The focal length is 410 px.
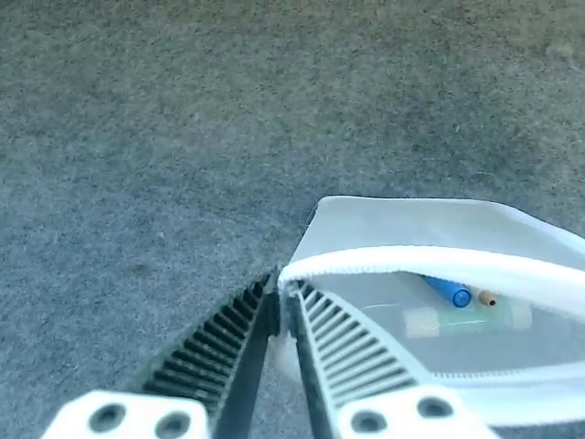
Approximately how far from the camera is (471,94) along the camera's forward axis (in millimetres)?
316

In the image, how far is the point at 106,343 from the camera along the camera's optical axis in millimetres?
274

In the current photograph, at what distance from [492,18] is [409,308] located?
0.820ft

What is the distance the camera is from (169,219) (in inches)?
11.67

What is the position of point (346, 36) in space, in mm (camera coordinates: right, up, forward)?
(43, 152, 334)

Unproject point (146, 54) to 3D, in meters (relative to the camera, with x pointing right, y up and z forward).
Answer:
(-0.119, 0.138, 0.335)

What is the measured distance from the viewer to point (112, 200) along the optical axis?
0.30 m

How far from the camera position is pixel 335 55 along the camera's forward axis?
0.33 meters

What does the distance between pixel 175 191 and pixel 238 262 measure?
0.07 metres

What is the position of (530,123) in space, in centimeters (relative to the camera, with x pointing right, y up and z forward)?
(17.6, 7.5, 30.8)

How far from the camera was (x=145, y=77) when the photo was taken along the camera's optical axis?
329 mm

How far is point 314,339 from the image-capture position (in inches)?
4.25

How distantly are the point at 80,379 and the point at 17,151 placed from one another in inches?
6.99

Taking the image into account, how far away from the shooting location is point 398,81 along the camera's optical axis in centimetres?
32.1

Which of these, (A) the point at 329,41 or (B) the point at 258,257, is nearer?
(B) the point at 258,257

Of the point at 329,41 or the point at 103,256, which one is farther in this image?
the point at 329,41

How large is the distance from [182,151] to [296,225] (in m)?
0.10

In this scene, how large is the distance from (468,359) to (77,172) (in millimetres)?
296

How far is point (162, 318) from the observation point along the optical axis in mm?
278

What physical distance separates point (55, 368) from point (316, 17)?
324 millimetres
